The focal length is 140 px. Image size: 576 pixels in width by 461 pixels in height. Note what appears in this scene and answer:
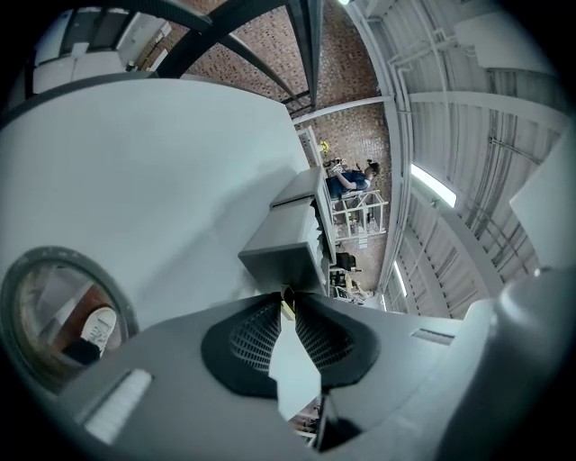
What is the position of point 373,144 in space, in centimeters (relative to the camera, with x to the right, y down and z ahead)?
(189.3, -188.0, 243.9)

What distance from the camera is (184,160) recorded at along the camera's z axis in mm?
84

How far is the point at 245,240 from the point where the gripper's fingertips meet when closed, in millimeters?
71

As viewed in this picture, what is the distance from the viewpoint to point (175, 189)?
7.7cm

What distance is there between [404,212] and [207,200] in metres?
4.190

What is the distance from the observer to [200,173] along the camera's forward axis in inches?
3.86

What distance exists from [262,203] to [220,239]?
0.274ft

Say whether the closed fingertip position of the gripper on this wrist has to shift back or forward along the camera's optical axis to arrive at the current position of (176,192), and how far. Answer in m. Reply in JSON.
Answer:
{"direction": "back", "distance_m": 0.032}

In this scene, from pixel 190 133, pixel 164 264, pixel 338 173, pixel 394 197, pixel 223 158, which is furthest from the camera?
pixel 394 197

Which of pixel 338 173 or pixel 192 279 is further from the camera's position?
pixel 338 173

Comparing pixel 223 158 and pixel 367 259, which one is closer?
pixel 223 158

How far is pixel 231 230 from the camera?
12.1cm

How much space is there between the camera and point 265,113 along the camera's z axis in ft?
0.809

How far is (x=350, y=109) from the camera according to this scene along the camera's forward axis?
2.076m

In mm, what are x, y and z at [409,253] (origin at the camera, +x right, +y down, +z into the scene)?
(4044, 810, 3615)

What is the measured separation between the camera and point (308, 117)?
7.362 feet

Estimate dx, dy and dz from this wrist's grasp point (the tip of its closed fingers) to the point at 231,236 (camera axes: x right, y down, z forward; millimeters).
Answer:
(-59, -47, 10)

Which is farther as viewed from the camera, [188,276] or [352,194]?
[352,194]

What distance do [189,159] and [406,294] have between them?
497.8cm

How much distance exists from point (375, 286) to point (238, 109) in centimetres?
738.6

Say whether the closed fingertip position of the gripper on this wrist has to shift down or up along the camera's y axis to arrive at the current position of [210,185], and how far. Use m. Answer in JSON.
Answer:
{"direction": "up", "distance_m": 0.091}

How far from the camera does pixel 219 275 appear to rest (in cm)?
9.9

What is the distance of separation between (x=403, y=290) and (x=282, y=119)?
5.020 metres

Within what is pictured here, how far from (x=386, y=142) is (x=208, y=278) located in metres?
3.750

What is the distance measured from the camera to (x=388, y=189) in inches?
119.32

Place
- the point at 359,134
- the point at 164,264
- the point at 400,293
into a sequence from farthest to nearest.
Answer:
the point at 400,293, the point at 359,134, the point at 164,264

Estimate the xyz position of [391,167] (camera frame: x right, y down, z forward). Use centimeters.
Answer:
(250.0, -147.1, 263.2)
